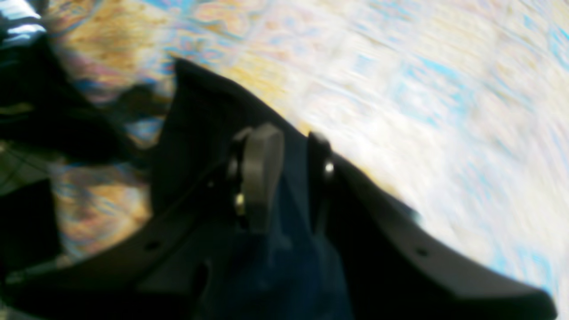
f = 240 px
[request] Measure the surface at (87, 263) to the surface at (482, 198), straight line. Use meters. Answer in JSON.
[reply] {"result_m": 0.335}
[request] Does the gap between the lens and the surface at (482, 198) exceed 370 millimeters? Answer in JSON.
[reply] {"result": false}
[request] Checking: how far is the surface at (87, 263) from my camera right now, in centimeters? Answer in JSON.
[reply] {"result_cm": 5.1}
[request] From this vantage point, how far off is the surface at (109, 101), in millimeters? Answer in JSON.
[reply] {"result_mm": 233}
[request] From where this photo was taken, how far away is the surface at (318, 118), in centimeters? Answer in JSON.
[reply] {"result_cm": 26.7}
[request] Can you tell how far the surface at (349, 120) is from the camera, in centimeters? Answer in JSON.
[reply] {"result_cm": 27.0}
